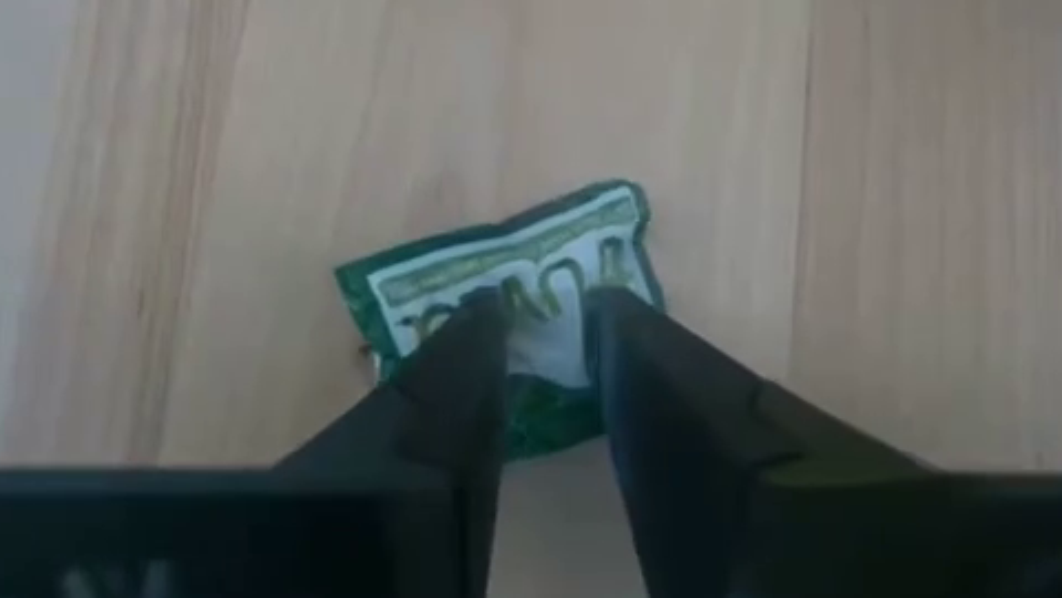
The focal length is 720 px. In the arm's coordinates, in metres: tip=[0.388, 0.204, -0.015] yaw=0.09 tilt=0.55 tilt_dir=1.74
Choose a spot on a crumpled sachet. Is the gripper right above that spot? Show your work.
Crumpled sachet: pixel (552, 333)
Spot straight below the gripper: (559, 334)
Offset right in the picture: about -0.002 m
Offset up in the picture: about 0.000 m
Picture right, in the arm's axes = (cos(yaw), sin(yaw)) = (cos(0.09), sin(0.09)) = (0.996, 0.090)
Picture up, in the arm's axes = (-sin(yaw), cos(yaw)) = (-0.090, 0.996)
Move = offset right * picture right + offset up * picture up = -0.002 * (0.996, 0.090) + 0.000 * (-0.090, 0.996) = (-0.002, 0.000) m
Goal = tip + move = (0.388, 0.204) + (-0.002, 0.000) = (0.386, 0.204) m
Distance to move = sqrt((-0.002)^2 + 0.000^2) = 0.002 m
Lined up (within 0.02 m)? 0.002 < 0.02, so yes
